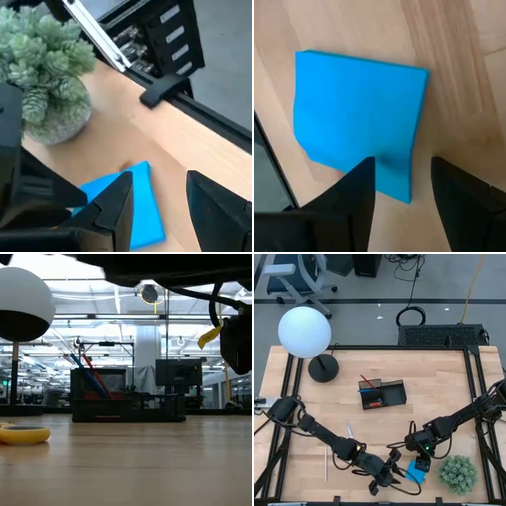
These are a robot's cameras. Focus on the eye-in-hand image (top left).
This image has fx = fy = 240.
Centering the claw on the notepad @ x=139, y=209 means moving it one centimetre left and seven centimetres down.
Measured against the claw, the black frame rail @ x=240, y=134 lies right.
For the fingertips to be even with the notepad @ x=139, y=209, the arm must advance seven centimetres.
